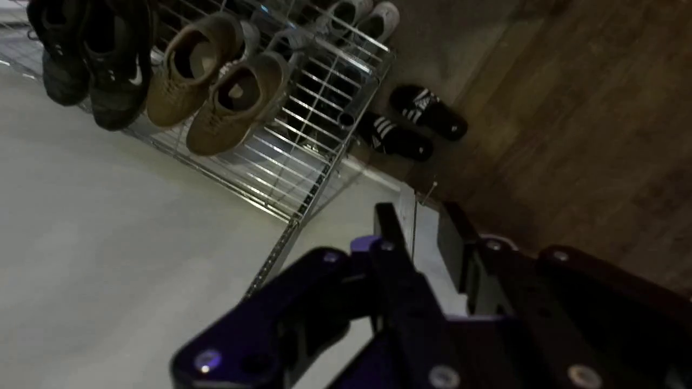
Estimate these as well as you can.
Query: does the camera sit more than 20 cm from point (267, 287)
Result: nope
